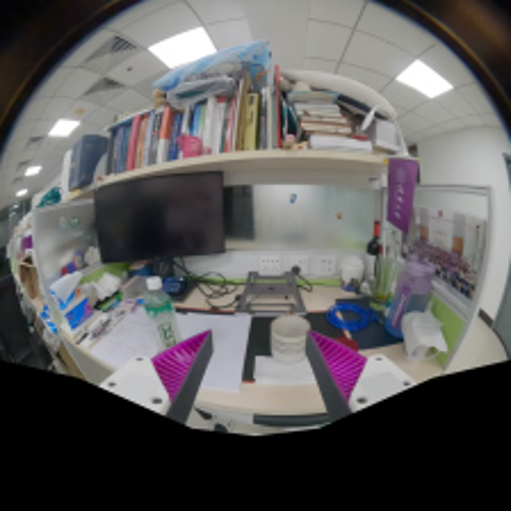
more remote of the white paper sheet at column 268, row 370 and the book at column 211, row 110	book
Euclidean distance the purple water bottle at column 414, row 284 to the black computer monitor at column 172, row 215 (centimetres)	79.9
